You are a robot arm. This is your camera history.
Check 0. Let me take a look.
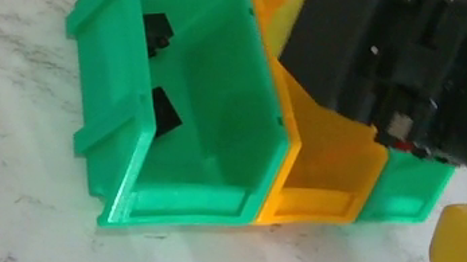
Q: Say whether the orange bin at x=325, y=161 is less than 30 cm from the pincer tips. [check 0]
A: no
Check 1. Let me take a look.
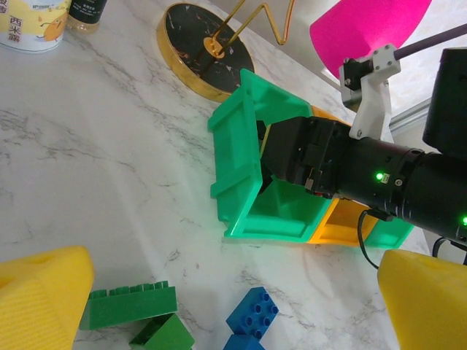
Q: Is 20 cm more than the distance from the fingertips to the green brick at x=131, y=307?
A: yes
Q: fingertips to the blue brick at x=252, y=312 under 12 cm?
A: no
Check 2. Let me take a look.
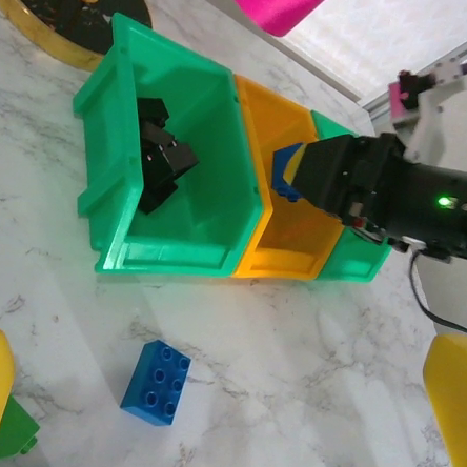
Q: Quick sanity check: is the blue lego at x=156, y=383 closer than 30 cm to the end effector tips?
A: yes
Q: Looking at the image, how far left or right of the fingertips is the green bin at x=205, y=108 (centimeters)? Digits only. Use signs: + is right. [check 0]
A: 3
